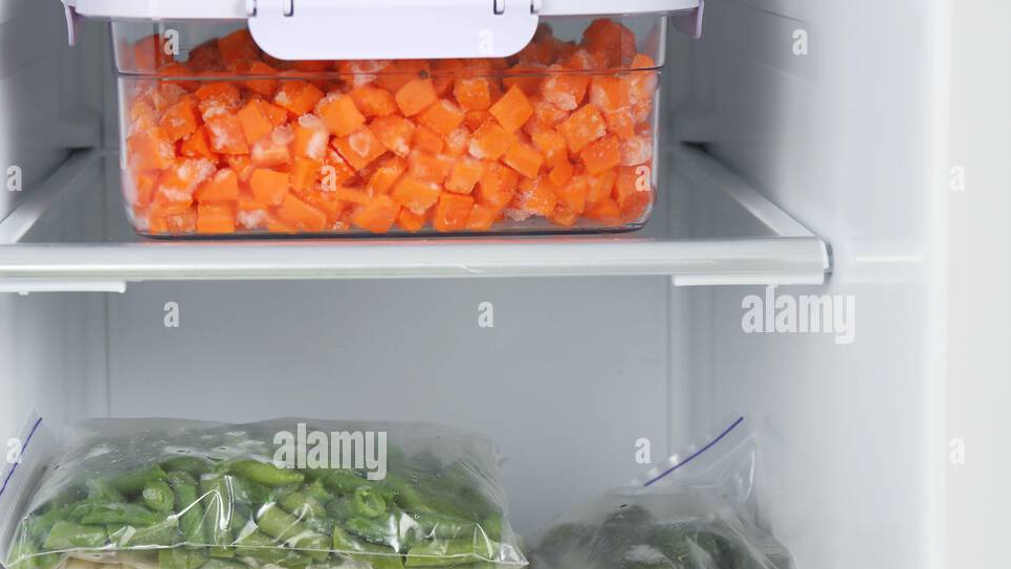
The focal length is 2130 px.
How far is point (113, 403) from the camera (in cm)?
103.6
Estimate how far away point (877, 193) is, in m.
0.75
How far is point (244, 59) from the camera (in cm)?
79.3
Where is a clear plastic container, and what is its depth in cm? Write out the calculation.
Pixel: (390, 132)
Edges: (121, 136), (656, 132)
Size in the image = √((656 - 121)² + (136 - 132)²) = 535 px
Real size ≈ 20.0 cm
Depth = focal length · real size / size in the image = 2130 · 20.0 / 535 = 79.6 cm
